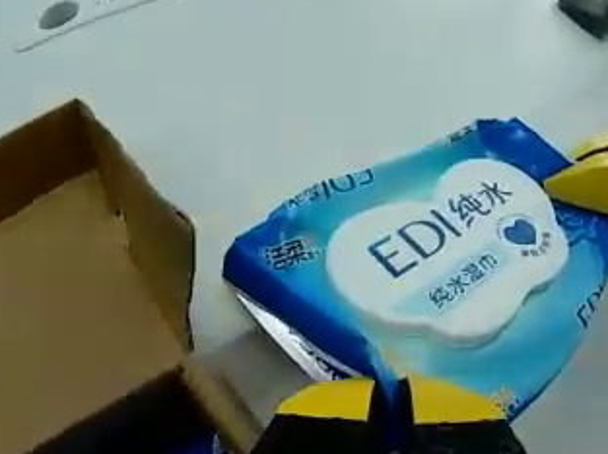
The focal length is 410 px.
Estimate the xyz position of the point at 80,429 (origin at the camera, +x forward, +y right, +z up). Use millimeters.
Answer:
(96, -68, -59)

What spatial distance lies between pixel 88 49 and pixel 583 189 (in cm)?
34.7

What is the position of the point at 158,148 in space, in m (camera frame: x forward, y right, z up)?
(0.240, -0.092, 0.046)

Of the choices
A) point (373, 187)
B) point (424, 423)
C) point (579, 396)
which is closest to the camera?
point (424, 423)

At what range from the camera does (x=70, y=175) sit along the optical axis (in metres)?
0.20

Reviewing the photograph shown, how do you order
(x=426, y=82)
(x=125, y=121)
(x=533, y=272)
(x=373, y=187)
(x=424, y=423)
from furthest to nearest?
(x=426, y=82), (x=125, y=121), (x=373, y=187), (x=533, y=272), (x=424, y=423)

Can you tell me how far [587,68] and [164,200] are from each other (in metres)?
0.49

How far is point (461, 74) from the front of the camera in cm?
31.6

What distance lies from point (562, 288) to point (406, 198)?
77mm

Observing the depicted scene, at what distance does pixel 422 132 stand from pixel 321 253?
0.17 metres

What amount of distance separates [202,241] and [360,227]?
0.10m

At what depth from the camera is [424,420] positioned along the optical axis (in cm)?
8.1

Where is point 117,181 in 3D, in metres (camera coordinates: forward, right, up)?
(0.149, -0.075, 0.016)

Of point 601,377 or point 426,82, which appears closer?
point 601,377

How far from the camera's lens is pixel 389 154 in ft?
0.86

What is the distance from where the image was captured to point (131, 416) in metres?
0.11

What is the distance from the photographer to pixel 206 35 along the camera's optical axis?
0.29 metres

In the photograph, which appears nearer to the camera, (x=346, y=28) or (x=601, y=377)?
(x=601, y=377)

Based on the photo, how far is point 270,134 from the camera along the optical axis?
256 millimetres

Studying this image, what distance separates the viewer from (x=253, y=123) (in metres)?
0.26

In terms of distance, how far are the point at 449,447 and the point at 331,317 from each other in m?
0.07

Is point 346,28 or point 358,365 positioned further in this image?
point 346,28

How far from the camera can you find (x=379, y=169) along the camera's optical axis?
0.17 metres
